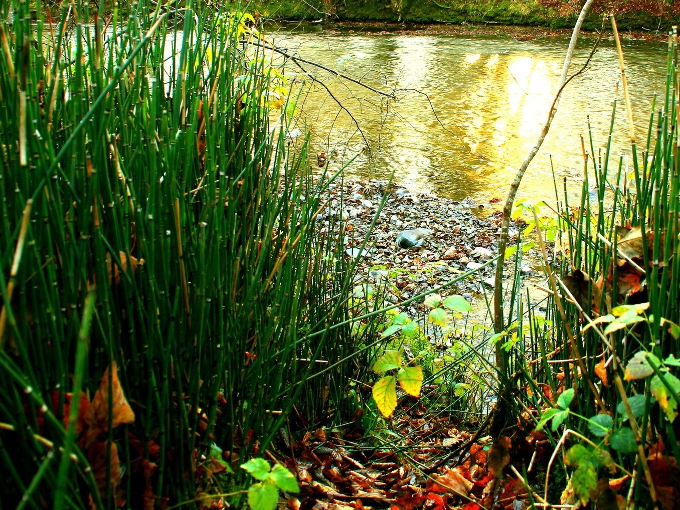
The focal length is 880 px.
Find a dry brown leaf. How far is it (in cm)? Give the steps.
Pixel: (103, 408)
Edges: (92, 439), (116, 363)
Size in pixels = sqrt((116 - 92)**2 + (439 - 363)**2) = 80 px
True size ~ 9.0 cm
Depth = focal length * true size / size in pixels = 880 * 9.0 / 80 = 99.0 cm
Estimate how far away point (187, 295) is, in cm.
107.3
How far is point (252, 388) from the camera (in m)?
1.17
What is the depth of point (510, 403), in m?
1.30
